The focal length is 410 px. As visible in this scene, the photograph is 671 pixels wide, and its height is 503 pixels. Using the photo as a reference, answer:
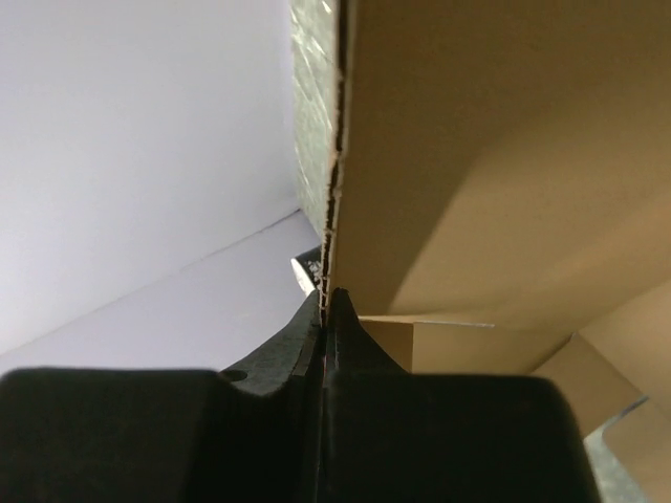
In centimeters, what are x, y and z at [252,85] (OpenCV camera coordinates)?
(-13.4, -24.1, 60.4)

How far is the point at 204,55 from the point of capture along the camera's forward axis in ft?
1.72

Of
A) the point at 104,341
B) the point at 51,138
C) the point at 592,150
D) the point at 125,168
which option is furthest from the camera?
the point at 104,341

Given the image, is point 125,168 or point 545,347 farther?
point 125,168

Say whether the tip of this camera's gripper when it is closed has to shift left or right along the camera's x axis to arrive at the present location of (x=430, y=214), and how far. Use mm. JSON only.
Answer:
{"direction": "right", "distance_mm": 36}

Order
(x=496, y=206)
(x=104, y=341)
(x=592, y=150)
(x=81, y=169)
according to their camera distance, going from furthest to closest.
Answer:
(x=104, y=341) > (x=81, y=169) > (x=496, y=206) > (x=592, y=150)

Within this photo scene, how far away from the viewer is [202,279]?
2.835ft

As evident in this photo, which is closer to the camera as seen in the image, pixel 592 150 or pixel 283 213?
pixel 592 150

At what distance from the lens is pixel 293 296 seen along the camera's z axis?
0.86 metres

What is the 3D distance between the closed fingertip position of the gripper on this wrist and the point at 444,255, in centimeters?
5.8

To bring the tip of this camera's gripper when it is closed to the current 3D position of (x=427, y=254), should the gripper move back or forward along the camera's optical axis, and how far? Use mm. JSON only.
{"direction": "forward", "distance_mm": 26}

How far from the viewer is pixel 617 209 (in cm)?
15.3

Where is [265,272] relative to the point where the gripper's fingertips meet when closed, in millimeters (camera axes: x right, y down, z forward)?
(-159, 32, 727)

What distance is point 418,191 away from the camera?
0.13 meters

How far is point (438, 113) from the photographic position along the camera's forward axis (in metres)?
0.10

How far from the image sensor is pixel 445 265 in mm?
188

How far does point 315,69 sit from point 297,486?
52.7 cm

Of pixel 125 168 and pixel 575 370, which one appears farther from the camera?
pixel 125 168

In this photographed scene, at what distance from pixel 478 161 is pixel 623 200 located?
6.6 cm

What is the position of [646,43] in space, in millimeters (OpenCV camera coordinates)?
(68, -46, 92)

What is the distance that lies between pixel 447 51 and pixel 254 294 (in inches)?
31.67

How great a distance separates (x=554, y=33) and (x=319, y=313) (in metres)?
0.09

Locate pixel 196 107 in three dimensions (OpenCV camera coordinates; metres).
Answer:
(-0.208, -0.201, 0.582)

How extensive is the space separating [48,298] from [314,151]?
1.768 feet

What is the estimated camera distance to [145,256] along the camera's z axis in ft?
2.57

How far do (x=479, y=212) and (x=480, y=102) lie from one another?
0.05 meters

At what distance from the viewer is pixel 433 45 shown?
0.287 feet
